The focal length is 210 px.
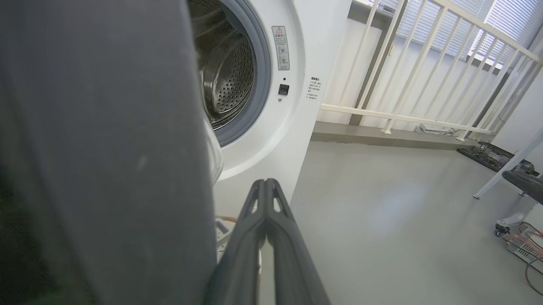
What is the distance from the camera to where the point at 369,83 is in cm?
142.5

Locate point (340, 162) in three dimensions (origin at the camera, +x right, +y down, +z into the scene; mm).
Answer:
(401, 84, 1200)

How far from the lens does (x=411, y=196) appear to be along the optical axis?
3.279 ft

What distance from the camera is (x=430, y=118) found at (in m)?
1.64

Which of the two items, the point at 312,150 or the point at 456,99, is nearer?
the point at 312,150

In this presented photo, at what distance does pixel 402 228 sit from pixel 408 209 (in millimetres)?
155

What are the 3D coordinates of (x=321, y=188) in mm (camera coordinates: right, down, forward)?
(224, 181, 928)

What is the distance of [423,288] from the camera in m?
0.58

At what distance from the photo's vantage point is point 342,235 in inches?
27.57

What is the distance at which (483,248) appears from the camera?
2.535 ft

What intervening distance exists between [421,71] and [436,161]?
64.4 centimetres

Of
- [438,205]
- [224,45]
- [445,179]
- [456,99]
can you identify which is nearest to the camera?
[224,45]

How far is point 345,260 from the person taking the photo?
24.26 inches

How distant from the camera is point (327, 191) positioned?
0.91 meters

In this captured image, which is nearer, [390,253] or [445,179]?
[390,253]

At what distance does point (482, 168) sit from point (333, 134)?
3.963ft

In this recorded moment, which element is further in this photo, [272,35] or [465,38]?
[465,38]

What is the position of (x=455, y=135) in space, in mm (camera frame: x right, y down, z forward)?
(1634, -107, 1805)

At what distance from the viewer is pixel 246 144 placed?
477 millimetres

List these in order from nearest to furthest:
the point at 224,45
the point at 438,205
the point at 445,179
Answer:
the point at 224,45 < the point at 438,205 < the point at 445,179

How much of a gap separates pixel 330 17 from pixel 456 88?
66.95 inches

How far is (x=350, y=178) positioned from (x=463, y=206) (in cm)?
59.1

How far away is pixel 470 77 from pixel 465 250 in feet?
4.53
